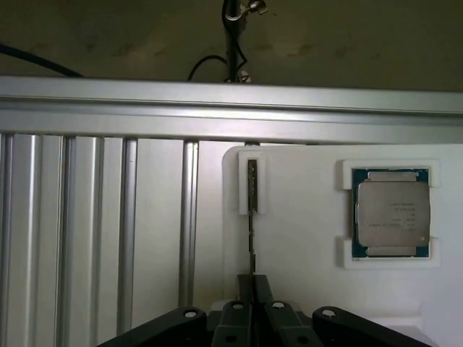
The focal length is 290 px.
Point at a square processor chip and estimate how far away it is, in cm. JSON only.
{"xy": [391, 198], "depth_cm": 16.4}
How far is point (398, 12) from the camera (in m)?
1.074
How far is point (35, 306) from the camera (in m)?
0.181
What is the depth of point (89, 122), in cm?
18.3
